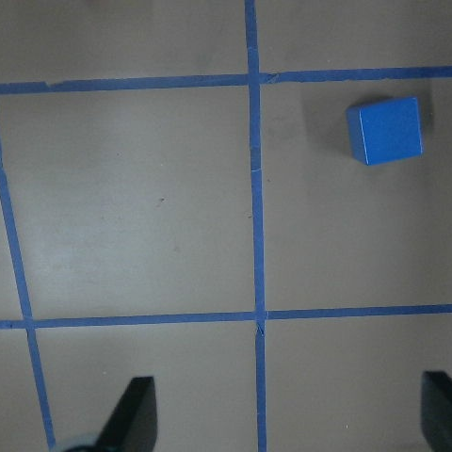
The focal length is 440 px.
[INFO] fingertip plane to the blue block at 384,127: 22.1cm
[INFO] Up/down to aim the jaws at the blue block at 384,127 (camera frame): Up
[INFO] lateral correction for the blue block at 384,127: 9.7cm right
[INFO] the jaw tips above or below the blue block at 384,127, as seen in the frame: Below
